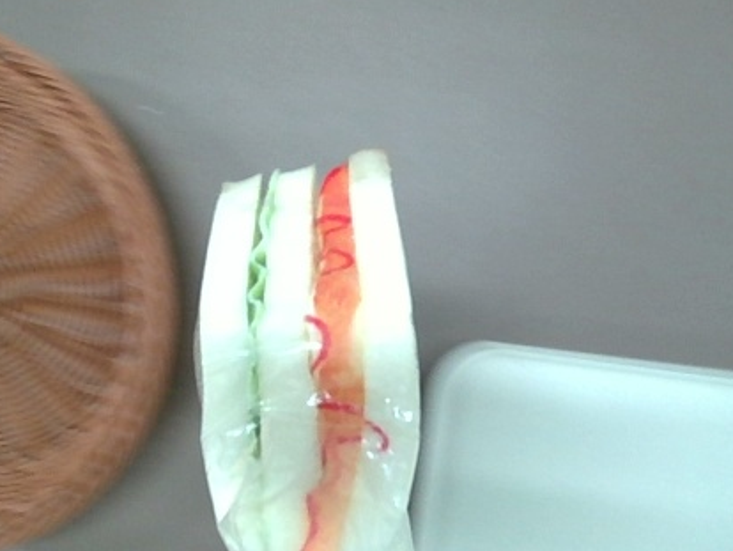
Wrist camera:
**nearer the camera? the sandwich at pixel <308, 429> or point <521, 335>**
sandwich at pixel <308, 429>

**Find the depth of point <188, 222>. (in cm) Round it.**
41

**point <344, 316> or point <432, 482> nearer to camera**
point <344, 316>

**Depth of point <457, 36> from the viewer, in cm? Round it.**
40

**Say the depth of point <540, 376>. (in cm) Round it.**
40

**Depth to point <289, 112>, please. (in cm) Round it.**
41

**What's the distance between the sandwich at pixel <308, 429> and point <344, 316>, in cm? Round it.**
3

